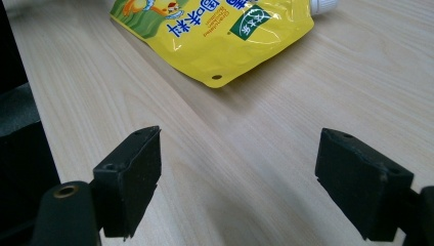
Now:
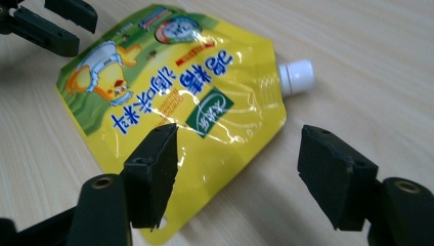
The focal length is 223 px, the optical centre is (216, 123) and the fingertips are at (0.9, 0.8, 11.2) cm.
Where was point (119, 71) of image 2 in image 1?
out of view
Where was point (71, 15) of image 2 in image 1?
out of view
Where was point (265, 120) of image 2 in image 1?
[296, 27]
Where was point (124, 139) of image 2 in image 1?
[178, 40]
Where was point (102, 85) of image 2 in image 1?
[158, 5]
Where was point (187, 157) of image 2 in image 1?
[230, 52]
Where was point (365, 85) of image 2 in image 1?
[377, 13]
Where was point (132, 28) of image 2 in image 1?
out of view
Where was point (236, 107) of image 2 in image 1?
[273, 18]
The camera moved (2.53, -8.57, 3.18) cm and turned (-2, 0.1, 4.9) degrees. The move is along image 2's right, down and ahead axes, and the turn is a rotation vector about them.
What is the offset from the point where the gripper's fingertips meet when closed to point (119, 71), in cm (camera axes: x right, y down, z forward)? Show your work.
In image 1: out of view, so can't triangulate
Estimated depth ≈ 18.1 cm
Right of the camera = (x - centre x) × depth / focal length = (119 - 216) × 18.1 / 223 = -7.9 cm
Down from the camera = (y - centre y) × depth / focal length = (71 - 123) × 18.1 / 223 = -4.2 cm
From the fingertips = (right, down, depth) - fingertips = (-7.9, -4.2, 18.1) - (0.9, 0.8, 11.2) = (-8.8, -5.0, 6.9) cm
Would closing now pinch that exact spot? no
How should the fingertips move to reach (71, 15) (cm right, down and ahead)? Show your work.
In image 1: out of view, so can't triangulate
Estimated depth ≈ 19.3 cm
Right of the camera ≈ -12.7 cm
Down from the camera ≈ -9.4 cm
From the fingertips = (right, down, depth) - fingertips = (-12.7, -9.4, 19.3) - (0.9, 0.8, 11.2) = (-13.6, -10.2, 8.1) cm
Would closing now pinch that exact spot? no
